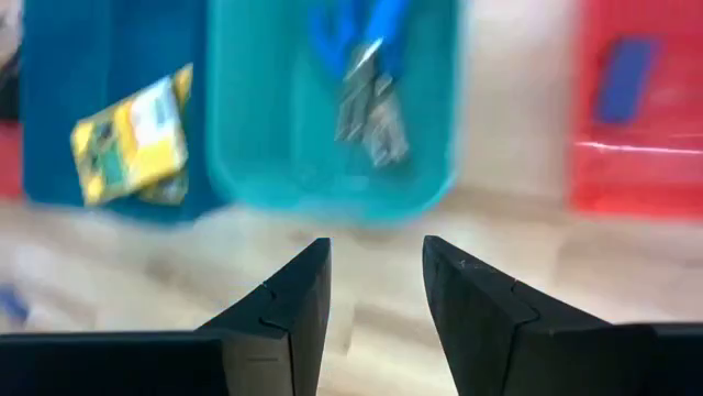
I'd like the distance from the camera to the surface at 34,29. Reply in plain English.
I'd say 302 mm.
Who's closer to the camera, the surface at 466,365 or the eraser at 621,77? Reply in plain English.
The surface at 466,365 sits closer.
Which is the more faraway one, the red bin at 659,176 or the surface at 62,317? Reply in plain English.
My answer is the surface at 62,317.
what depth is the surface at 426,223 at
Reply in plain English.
About 254 mm from the camera.
